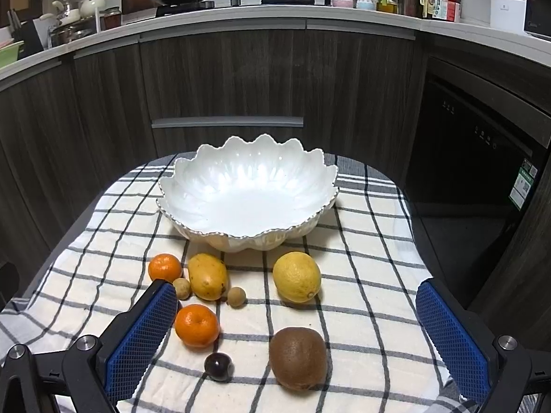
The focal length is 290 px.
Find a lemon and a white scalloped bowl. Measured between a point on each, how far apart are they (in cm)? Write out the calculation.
Lemon: at (295, 270), depth ≈ 31.1 cm
White scalloped bowl: at (259, 193), depth ≈ 51.0 cm
Gap across the image ≈ 10.7 cm
Depth gap = 51.0 − 31.1 = 19.9 cm
Straight-line distance = √(gap across the image² + depth gap²) = √(10.7² + 19.9²) = 22.6 cm
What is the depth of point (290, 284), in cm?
30.6
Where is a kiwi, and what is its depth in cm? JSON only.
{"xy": [298, 359], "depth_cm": 22.5}
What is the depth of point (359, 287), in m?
0.35
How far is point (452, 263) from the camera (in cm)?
67.5
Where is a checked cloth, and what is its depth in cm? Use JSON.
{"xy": [387, 412], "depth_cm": 21.2}
